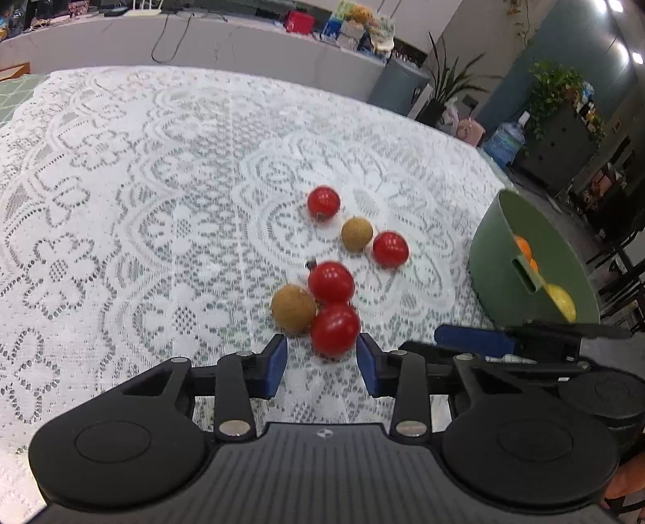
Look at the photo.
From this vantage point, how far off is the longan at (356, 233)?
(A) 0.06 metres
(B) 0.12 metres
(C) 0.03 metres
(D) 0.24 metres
D

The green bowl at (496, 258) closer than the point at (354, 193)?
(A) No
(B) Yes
B

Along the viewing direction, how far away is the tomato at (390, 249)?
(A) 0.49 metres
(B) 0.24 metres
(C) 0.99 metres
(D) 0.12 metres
B

